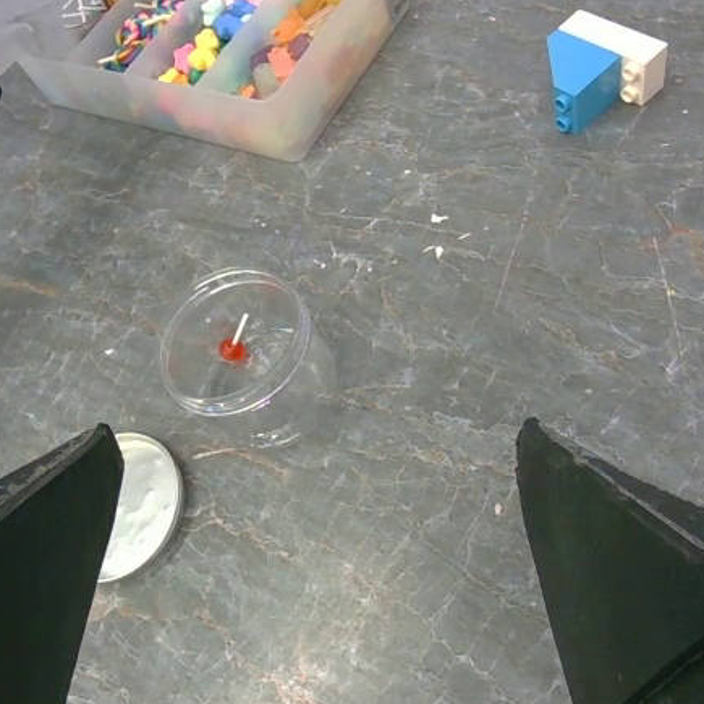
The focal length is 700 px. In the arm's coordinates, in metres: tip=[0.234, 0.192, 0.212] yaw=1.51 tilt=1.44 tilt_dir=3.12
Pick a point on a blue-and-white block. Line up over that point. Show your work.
Blue-and-white block: at (586, 67)
Going straight down, the gripper lands at: (456, 619)
Error right in the image ≈ 0.111 m
Error up in the image ≈ 0.291 m
Image right, in the arm's axes = (cos(yaw), sin(yaw)) = (cos(1.51), sin(1.51)) = (0.061, 0.998)
Image up, in the arm's axes = (-sin(yaw), cos(yaw)) = (-0.998, 0.061)
Move = error right × image right + error up × image up = 0.111 × (0.061, 0.998) + 0.291 × (-0.998, 0.061) = (-0.284, 0.129) m
Goal = tip + move = (0.234, 0.192) + (-0.284, 0.129) = (-0.050, 0.321) m
Length of the move = √((-0.284)² + 0.129²) = 0.312 m
Lined up to begin with (within 0.02 m)? 0.312 ≥ 0.02, so no
